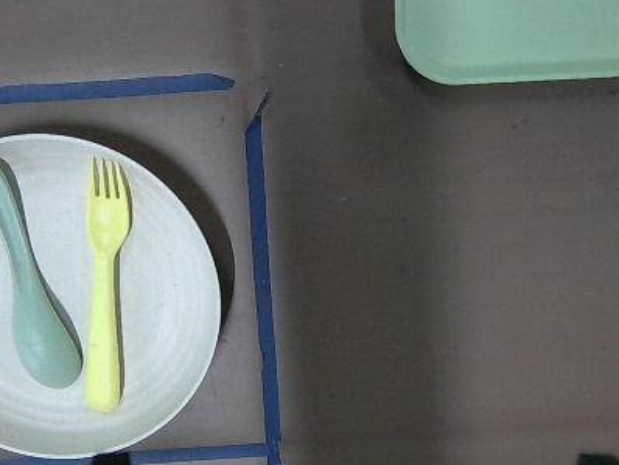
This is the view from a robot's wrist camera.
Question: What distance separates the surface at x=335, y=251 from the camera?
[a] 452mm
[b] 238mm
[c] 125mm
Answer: a

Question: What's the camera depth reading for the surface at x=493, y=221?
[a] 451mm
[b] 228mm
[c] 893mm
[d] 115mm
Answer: a

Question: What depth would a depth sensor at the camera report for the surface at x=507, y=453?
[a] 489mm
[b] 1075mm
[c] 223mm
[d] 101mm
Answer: a

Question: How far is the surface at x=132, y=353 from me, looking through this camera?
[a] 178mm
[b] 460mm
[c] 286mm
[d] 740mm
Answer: b

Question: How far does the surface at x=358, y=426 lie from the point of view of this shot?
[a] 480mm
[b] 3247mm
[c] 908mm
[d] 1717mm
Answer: a

